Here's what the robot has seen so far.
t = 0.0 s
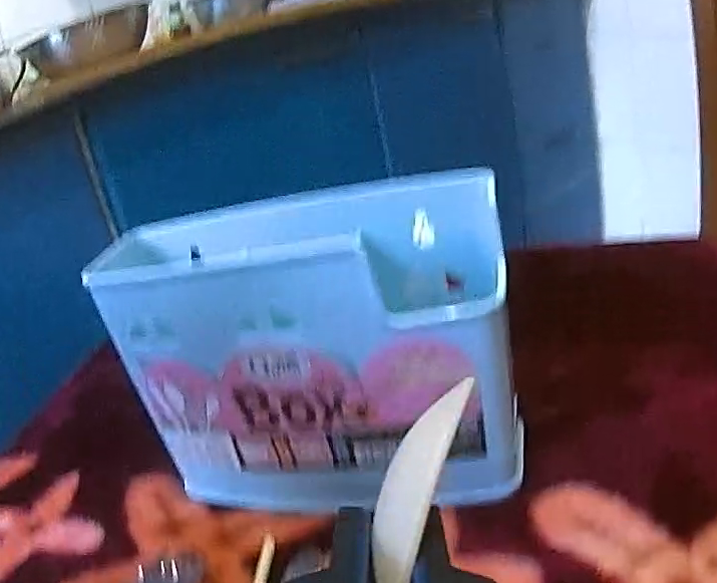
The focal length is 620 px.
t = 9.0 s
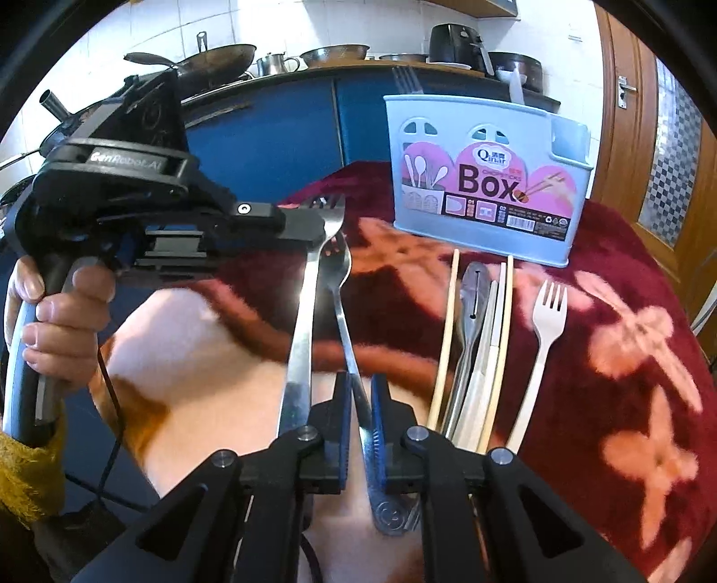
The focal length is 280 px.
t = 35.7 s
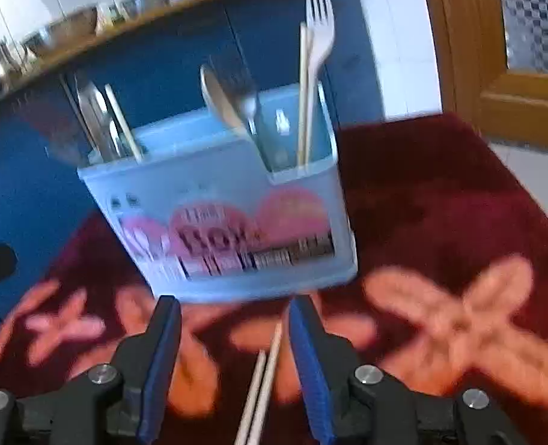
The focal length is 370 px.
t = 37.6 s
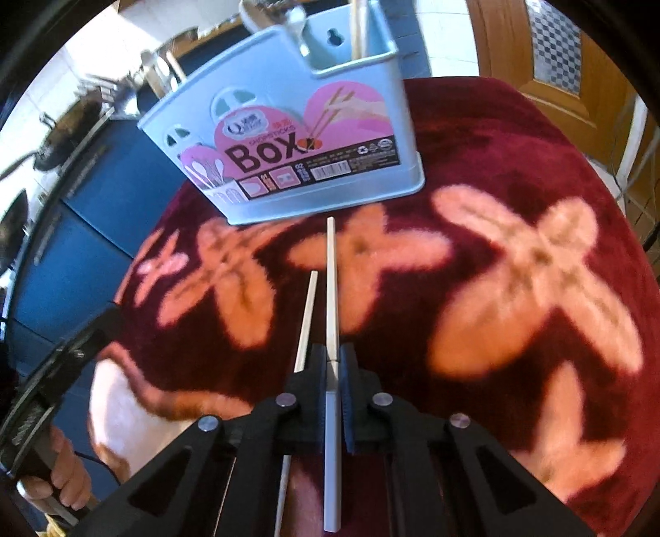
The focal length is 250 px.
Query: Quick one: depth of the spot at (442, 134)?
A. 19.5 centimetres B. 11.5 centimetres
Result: A
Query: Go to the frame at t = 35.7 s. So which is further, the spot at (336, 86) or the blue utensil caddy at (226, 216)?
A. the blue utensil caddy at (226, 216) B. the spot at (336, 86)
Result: B
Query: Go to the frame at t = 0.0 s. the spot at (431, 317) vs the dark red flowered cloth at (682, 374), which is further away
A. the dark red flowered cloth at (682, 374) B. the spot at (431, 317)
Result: A
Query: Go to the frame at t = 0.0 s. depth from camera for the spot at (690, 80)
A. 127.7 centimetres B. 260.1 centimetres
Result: A
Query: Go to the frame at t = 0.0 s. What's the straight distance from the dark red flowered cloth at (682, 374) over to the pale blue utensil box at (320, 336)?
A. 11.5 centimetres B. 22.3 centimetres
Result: B
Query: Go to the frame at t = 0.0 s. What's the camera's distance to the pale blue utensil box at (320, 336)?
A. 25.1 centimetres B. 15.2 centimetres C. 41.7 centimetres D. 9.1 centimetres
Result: A
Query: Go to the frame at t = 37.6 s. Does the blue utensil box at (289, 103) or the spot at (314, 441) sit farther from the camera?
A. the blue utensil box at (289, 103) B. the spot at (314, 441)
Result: A
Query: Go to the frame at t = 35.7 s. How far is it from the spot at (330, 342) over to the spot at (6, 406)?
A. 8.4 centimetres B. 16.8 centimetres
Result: A
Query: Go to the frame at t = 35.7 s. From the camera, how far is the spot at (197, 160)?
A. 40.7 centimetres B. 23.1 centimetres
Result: B
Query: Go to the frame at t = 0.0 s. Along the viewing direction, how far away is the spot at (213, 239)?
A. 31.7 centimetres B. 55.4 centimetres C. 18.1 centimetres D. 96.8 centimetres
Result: A
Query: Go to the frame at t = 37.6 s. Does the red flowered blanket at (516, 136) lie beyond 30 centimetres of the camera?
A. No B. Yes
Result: A
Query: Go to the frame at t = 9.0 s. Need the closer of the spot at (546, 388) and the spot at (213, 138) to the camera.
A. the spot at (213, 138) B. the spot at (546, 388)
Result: B
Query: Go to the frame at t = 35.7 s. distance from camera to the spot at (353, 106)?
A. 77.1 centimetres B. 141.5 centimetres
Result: B
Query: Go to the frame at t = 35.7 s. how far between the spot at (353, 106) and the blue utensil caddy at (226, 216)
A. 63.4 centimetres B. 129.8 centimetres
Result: B
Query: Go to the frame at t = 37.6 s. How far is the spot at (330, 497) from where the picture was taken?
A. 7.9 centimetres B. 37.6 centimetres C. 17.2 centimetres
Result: A
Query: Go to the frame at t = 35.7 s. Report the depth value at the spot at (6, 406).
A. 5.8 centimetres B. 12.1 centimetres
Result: A
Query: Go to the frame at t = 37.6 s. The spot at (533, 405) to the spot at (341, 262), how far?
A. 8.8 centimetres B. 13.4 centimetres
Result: B
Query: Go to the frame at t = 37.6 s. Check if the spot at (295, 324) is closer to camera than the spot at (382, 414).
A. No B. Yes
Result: A
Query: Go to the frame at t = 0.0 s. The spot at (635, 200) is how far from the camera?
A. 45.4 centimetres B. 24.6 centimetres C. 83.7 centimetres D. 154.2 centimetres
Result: D
